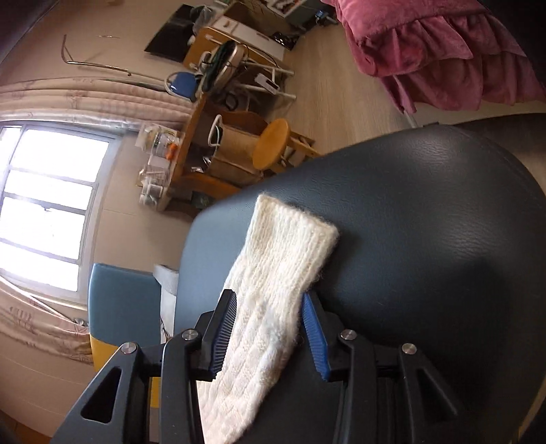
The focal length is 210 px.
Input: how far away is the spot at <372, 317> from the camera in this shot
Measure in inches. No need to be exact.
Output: ~3 in
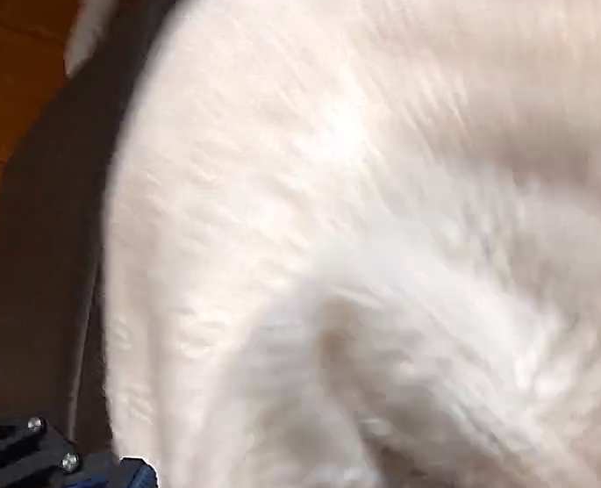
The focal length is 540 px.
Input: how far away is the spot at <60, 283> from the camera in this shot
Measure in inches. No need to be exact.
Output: ~22 in
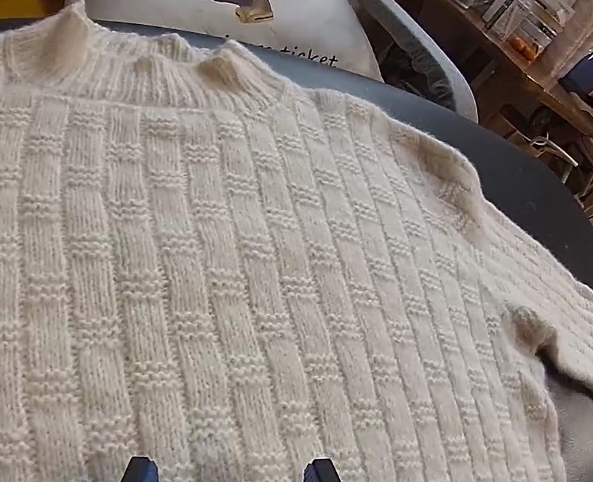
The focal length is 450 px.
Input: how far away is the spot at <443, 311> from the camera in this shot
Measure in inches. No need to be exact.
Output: ~9 in
